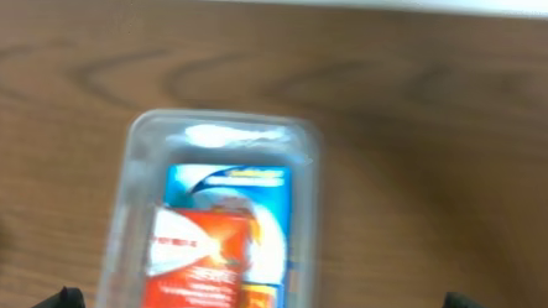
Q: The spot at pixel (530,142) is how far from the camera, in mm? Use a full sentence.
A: The distance between the lens and the spot at pixel (530,142) is 378 millimetres.
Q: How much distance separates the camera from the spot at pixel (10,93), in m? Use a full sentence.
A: In camera coordinates, the spot at pixel (10,93) has a depth of 0.396 metres.
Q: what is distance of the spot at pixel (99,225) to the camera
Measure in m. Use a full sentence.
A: The camera is separated from the spot at pixel (99,225) by 0.355 metres.
